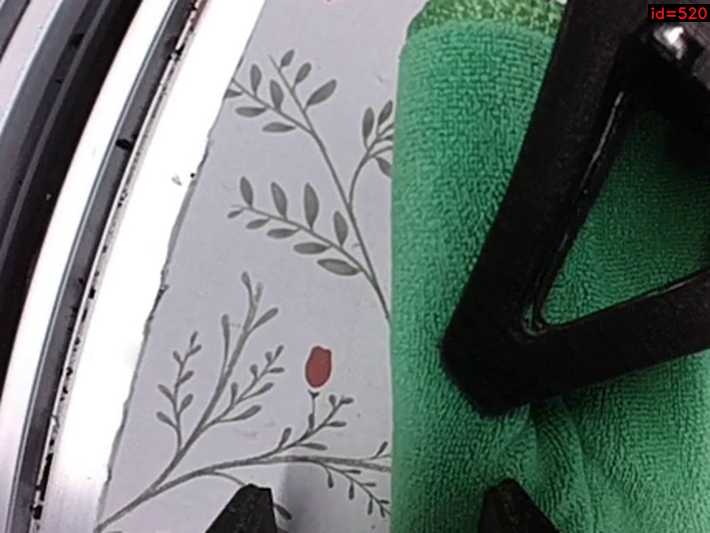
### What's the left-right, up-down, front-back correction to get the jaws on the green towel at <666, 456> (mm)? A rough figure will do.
Right 57 mm, up 4 mm, forward 3 mm.

